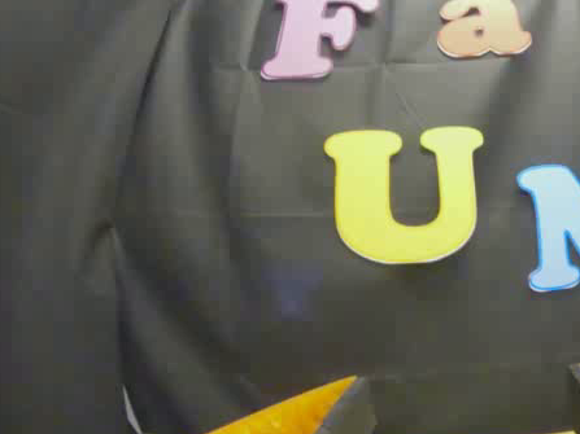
distance from camera to pixel (533, 73): 86.6 centimeters
pixel (567, 347) depth (from camera): 71.6 centimeters
pixel (439, 319) depth (from camera): 80.5 centimeters
pixel (169, 390) distance from viewpoint: 86.1 centimeters
distance from camera to pixel (484, 57): 92.5 centimeters
distance from pixel (488, 369) to pixel (439, 319): 16.9 centimeters
straight-line distance pixel (533, 73) to pixel (484, 57): 14.3 centimeters
